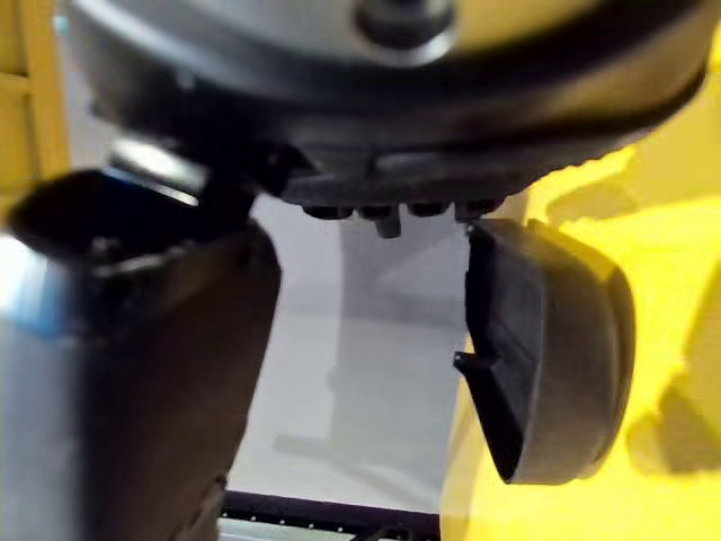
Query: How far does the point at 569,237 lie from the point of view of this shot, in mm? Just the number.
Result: 232
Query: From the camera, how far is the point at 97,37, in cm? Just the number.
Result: 4.4
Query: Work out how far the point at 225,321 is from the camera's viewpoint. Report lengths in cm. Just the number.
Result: 6.3
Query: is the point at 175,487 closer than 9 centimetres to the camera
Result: Yes.
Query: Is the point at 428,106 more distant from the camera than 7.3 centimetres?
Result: No.
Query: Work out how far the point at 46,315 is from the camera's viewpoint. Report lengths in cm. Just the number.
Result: 4.0
